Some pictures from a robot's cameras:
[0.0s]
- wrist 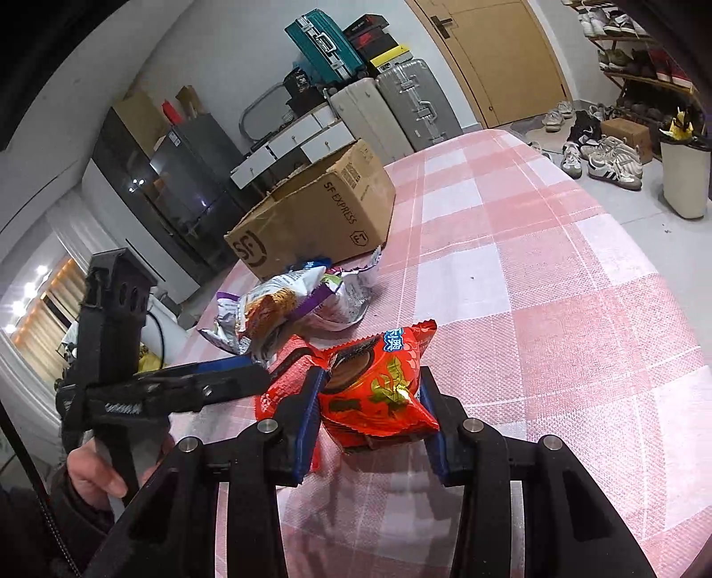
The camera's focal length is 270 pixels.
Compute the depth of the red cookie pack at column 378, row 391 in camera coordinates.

Approximately 0.092 m.

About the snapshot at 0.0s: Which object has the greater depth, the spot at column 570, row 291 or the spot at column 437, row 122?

The spot at column 437, row 122 is further away.

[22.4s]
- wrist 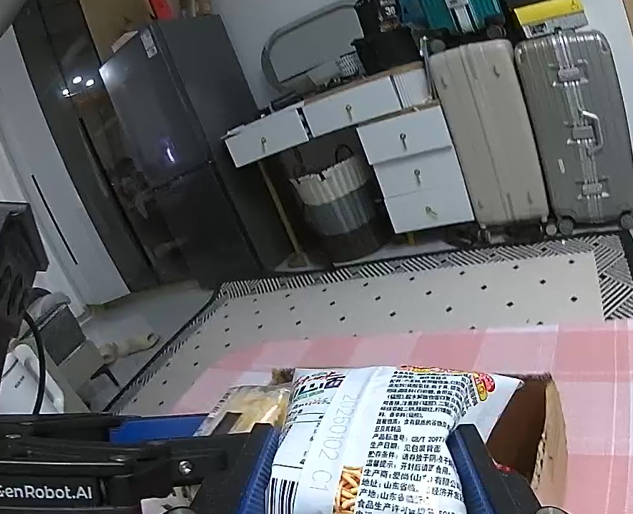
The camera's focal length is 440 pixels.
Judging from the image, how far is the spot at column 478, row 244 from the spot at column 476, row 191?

Straight line: 0.242 m.

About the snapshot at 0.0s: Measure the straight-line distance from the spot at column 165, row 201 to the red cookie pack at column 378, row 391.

About 3.464 m.

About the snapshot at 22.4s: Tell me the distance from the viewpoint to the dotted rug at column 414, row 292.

The depth is 1.740 m.

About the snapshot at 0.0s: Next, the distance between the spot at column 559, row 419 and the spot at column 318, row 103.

roughly 2.256 m

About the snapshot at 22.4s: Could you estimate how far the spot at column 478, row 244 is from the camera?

It's 1.894 m away.

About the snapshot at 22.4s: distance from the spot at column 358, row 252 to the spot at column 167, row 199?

Around 1.319 m.

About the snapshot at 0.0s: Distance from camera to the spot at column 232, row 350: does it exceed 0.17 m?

Yes

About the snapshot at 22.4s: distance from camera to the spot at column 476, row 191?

1.873 m.

